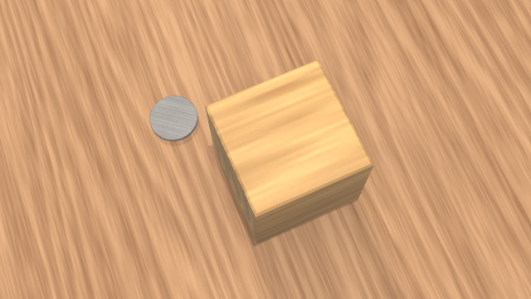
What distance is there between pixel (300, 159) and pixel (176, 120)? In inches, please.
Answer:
3.0
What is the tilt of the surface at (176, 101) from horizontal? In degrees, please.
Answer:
0
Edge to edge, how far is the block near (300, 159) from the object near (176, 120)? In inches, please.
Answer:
0.5
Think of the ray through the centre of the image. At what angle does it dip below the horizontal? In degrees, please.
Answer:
70
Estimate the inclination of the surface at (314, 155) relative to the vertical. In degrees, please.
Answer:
90
